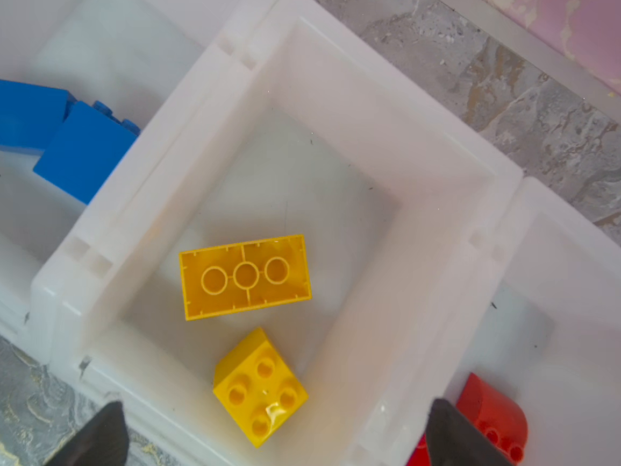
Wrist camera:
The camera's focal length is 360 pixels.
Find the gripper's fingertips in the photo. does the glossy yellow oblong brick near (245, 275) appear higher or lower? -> The glossy yellow oblong brick near (245, 275) is higher in the photo.
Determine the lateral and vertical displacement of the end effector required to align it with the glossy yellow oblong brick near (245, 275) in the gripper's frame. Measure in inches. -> You'd move 0.5 inches to the left and 0.9 inches down.
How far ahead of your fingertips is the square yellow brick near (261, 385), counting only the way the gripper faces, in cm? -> Close to 5.3 centimeters.
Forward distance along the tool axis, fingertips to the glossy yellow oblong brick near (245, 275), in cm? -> Approximately 9.1 centimeters.
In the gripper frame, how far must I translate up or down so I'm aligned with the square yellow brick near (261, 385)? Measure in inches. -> The TCP, moving up or down in the gripper frame to center on the square yellow brick near (261, 385), needs to go 2.0 inches down.
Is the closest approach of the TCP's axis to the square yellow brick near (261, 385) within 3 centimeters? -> No
